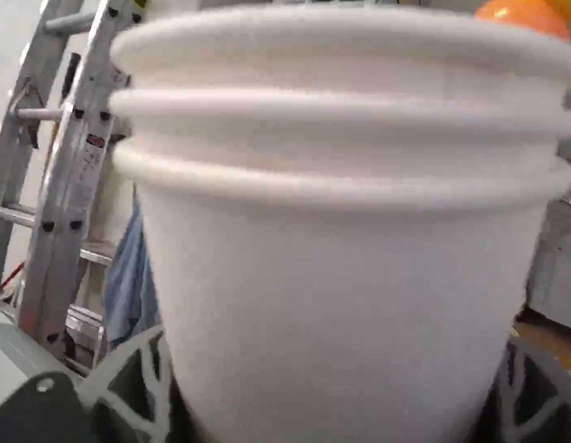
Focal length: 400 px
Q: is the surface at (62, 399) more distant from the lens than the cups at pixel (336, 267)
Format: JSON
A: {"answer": true}
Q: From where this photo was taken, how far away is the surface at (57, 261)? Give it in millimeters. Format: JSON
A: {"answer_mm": 1044}
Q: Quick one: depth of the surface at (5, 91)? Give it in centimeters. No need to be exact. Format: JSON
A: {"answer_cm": 188}
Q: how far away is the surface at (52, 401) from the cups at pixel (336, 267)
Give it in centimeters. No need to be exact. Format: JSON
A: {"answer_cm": 6}
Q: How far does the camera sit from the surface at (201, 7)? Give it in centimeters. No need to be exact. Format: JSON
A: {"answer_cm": 132}
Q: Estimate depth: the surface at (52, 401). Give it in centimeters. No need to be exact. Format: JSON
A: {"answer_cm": 7}
